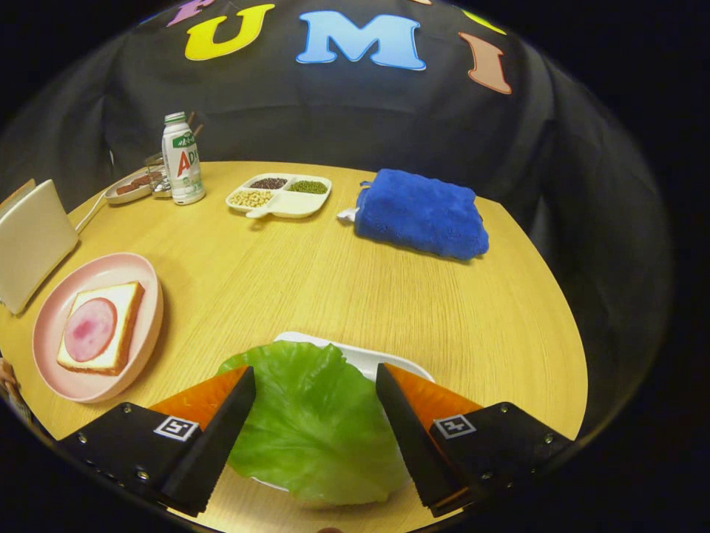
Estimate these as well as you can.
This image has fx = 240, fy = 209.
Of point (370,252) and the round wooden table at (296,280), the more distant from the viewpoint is point (370,252).
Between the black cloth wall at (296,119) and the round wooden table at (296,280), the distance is 24 cm.
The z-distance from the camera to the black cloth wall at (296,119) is 22 cm.
